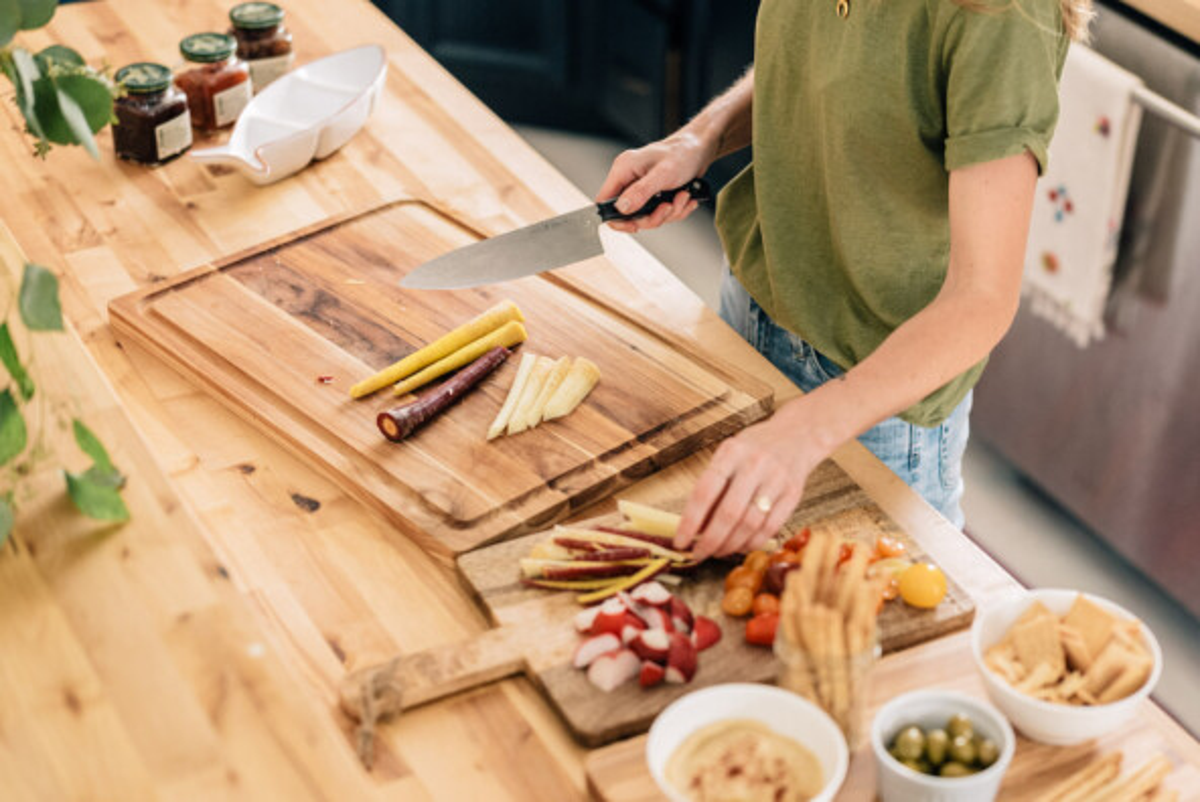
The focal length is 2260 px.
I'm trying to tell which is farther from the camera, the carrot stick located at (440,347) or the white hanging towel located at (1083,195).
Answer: That's the white hanging towel.
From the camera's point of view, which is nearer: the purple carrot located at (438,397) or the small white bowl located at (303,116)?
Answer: Pretty sure it's the purple carrot.
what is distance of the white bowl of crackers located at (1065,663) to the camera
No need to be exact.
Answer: The white bowl of crackers located at (1065,663) sits about 171cm away.
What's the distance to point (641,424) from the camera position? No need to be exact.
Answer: 202cm, roughly.
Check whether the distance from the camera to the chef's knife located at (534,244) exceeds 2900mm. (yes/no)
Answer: No.
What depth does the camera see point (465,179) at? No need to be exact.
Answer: Point (465,179) sits about 242cm away.
